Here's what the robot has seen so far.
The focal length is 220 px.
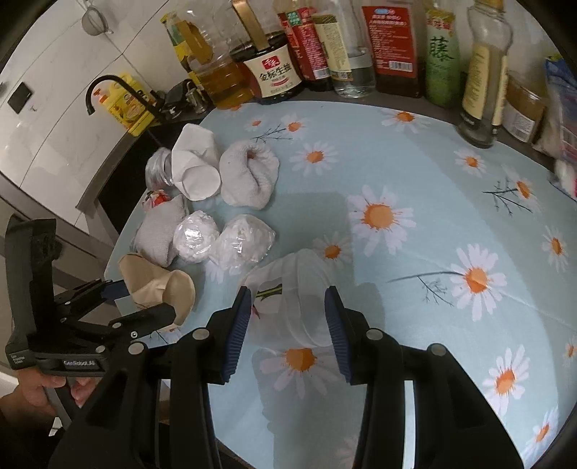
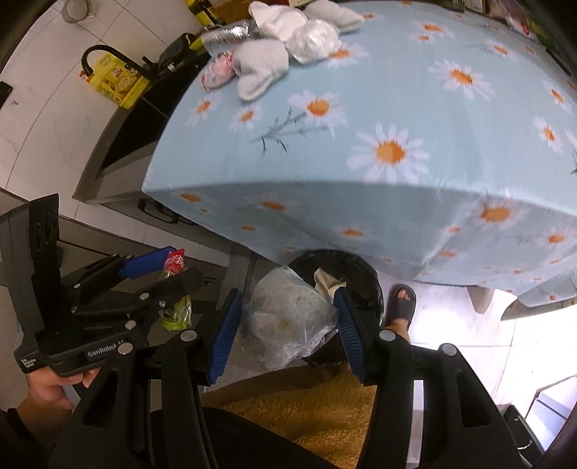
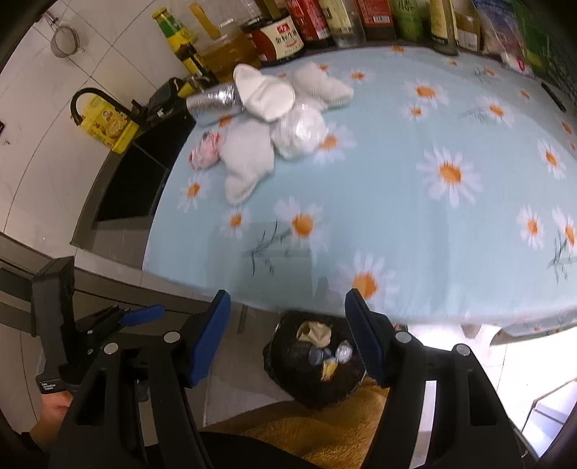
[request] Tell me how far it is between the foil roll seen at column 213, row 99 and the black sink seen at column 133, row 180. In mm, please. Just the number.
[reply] 504
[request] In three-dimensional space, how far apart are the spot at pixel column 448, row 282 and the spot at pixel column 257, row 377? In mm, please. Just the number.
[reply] 1142
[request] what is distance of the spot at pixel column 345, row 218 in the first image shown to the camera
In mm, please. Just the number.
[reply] 194
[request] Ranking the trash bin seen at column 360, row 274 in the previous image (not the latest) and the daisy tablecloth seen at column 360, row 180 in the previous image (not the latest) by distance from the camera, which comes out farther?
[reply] trash bin
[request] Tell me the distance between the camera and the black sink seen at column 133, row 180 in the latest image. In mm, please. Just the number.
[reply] 590
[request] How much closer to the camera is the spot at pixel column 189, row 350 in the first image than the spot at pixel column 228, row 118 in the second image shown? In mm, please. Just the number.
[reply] 145
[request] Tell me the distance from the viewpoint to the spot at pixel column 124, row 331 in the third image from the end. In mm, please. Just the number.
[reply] 110
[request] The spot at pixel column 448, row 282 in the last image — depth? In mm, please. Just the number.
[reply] 132
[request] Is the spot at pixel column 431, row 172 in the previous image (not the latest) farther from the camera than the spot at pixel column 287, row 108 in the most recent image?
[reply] No.
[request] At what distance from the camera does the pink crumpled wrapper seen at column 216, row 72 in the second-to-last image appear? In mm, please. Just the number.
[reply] 218
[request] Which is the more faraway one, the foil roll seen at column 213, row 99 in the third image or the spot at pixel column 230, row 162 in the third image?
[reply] foil roll seen at column 213, row 99 in the third image
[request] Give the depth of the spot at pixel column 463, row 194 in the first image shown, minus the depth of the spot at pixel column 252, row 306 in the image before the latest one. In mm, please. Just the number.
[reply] 46
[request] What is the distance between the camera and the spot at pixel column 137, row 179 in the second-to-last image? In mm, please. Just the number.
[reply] 276
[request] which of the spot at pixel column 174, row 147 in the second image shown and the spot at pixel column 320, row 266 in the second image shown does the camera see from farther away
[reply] spot at pixel column 320, row 266 in the second image shown
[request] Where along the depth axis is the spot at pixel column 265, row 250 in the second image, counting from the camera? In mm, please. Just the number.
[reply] 520
